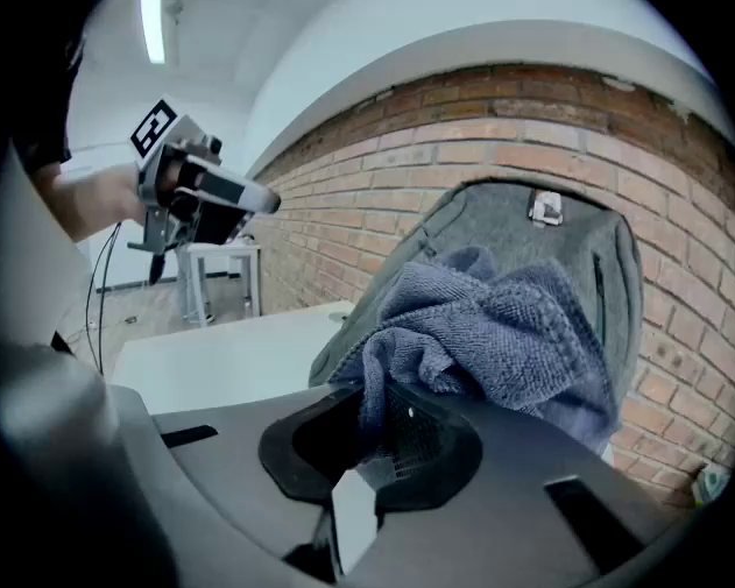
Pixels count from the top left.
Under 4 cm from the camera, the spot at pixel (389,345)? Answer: no
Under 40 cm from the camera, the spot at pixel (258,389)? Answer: yes
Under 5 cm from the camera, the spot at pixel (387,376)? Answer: no
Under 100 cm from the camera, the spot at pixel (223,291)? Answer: no
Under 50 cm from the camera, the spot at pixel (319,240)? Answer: no
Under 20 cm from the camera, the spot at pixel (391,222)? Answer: no
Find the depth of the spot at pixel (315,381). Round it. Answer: The depth is 18 cm.
